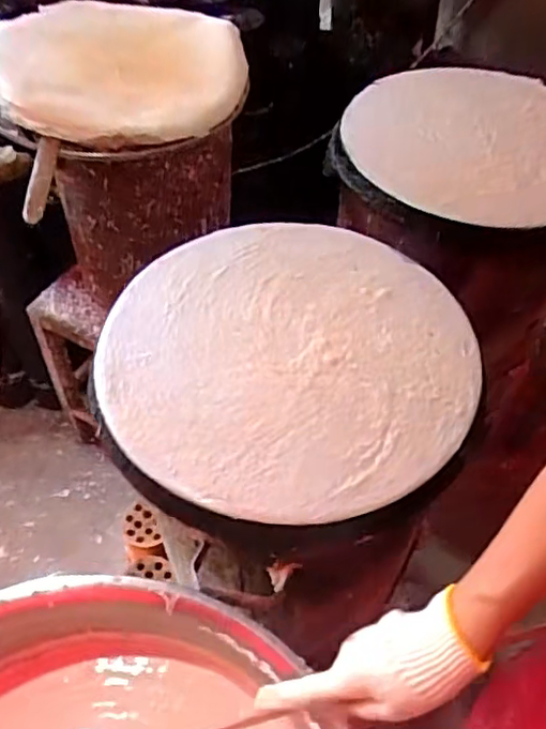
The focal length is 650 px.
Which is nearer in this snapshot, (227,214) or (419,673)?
(419,673)

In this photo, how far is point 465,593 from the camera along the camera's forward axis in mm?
465

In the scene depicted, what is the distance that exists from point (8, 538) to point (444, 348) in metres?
1.121

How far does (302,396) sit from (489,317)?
1.604 feet

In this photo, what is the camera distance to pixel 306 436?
58.4 cm

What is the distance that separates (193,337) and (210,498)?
175 mm

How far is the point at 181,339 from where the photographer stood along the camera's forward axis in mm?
654

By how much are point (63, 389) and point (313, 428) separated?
0.940 metres

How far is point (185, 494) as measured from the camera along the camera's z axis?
556mm

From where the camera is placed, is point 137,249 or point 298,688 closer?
point 298,688

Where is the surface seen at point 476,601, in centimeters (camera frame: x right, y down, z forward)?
(14.5, 16.9, 45.4)

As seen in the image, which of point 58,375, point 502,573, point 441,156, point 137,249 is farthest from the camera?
point 58,375

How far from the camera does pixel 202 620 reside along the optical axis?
0.614 meters

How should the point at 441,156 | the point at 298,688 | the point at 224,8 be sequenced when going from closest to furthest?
the point at 298,688, the point at 441,156, the point at 224,8

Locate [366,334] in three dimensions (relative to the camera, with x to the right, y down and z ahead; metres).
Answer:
(0.095, -0.030, 0.654)

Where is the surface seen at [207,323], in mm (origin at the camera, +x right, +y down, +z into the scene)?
(-67, -41, 666)

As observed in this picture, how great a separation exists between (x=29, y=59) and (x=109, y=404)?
619 mm

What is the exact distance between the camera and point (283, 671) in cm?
59.6

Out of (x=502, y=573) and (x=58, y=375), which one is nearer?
(x=502, y=573)

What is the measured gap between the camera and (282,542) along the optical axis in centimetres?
55.0

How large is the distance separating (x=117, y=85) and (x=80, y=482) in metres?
0.873

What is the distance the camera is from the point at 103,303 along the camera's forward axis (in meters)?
1.193

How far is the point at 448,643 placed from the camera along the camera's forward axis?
0.460 m
